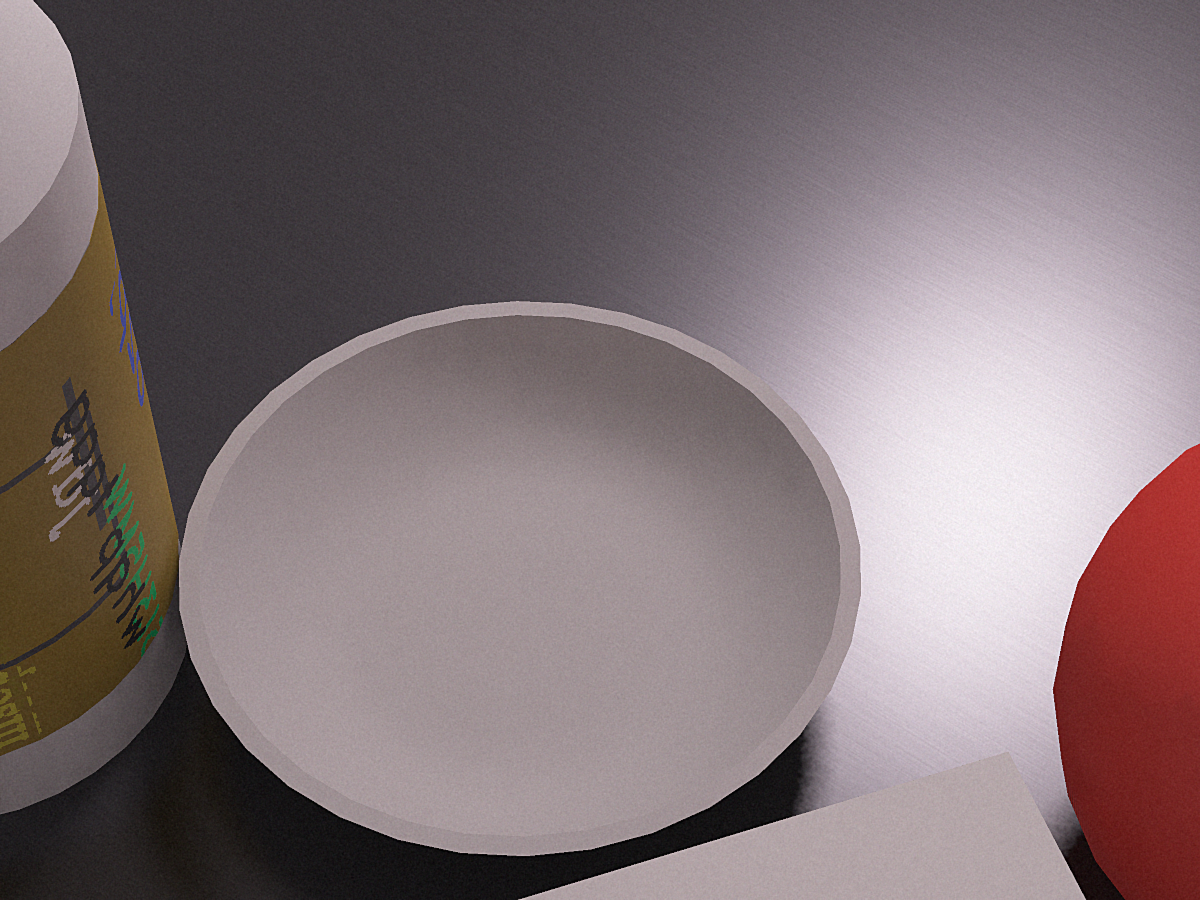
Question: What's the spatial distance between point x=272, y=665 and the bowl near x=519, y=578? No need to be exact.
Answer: Just about 4 centimeters.

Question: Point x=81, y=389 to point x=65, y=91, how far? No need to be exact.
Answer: About 4 centimeters, straight-line.

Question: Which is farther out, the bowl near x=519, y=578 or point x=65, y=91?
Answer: The bowl near x=519, y=578 is more distant.

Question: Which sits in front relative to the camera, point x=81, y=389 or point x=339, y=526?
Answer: That would be point x=81, y=389.

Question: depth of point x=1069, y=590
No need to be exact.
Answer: Looks like 37 centimeters.

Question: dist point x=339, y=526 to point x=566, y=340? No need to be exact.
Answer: Straight line: 5 centimeters.

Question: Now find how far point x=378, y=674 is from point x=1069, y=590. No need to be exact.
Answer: Close to 11 centimeters.

